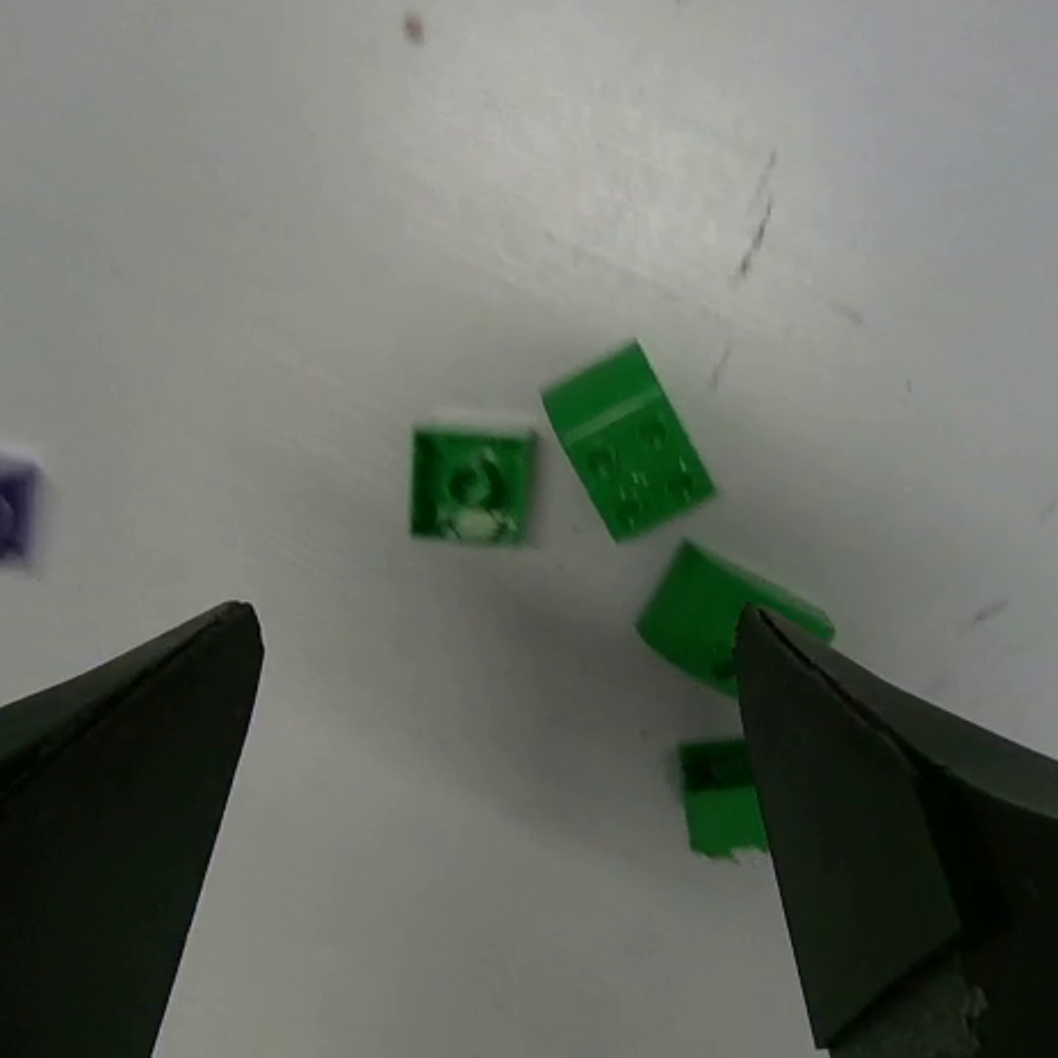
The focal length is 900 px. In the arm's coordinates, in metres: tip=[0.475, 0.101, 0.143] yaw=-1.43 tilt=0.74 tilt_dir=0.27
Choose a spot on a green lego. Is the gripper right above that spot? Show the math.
Green lego: at (616, 425)
Where the gripper would land: (558, 515)
Offset right in the picture ≈ 0.017 m
Offset up in the picture ≈ 0.029 m
Picture right, in the arm's axes = (cos(yaw), sin(yaw)) = (cos(-1.43), sin(-1.43)) = (0.140, -0.990)
Picture up, in the arm's axes = (-sin(yaw), cos(yaw)) = (0.990, 0.140)
Move = offset right × picture right + offset up × picture up = 0.017 × (0.140, -0.990) + 0.029 × (0.990, 0.140) = (0.031, -0.013) m
Goal = tip + move = (0.475, 0.101) + (0.031, -0.013) = (0.506, 0.088) m
Length of the move = √(0.031² + (-0.013)²) = 0.034 m
Lined up (within 0.02 m)? 0.034 ≥ 0.02, so no
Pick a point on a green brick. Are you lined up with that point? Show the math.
Green brick: at (470, 475)
Where the gripper would land: (558, 515)
Offset right in the picture ≈ -0.023 m
Offset up in the picture ≈ 0.014 m
Picture right, in the arm's axes = (cos(yaw), sin(yaw)) = (cos(-1.43), sin(-1.43)) = (0.140, -0.990)
Picture up, in the arm's axes = (-sin(yaw), cos(yaw)) = (0.990, 0.140)
Move = offset right × picture right + offset up × picture up = -0.023 × (0.140, -0.990) + 0.014 × (0.990, 0.140) = (0.011, 0.025) m
Goal = tip + move = (0.475, 0.101) + (0.011, 0.025) = (0.486, 0.126) m
Length of the move = √(0.011² + 0.025²) = 0.027 m
Lined up (within 0.02 m)? 0.027 ≥ 0.02, so no
